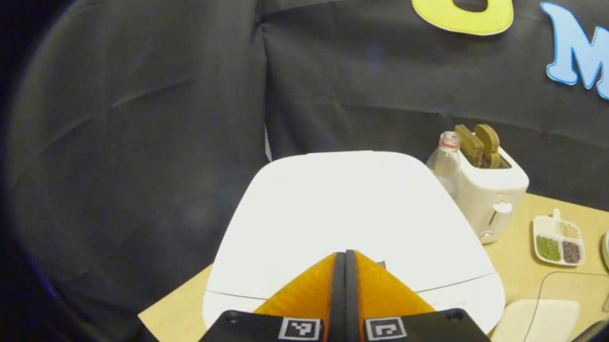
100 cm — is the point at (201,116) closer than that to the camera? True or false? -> True.
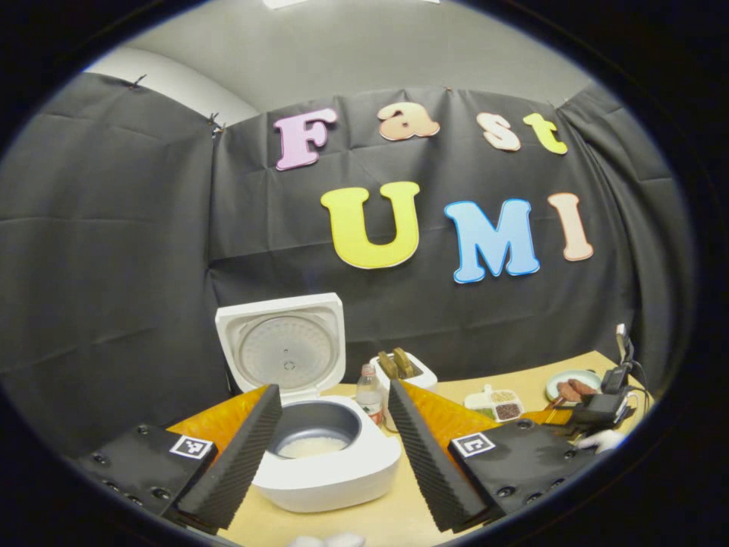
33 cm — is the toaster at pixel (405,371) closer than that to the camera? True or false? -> False.
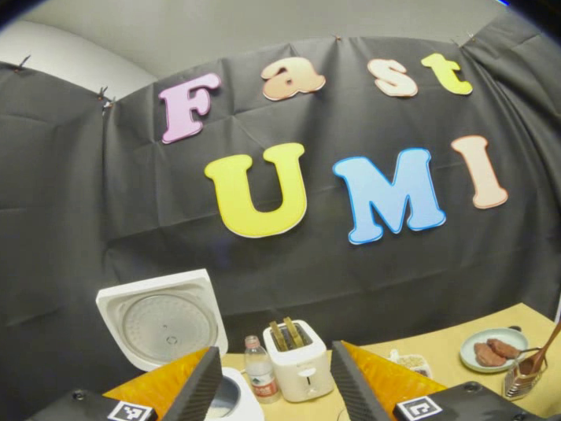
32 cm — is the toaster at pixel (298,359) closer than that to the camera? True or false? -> False.
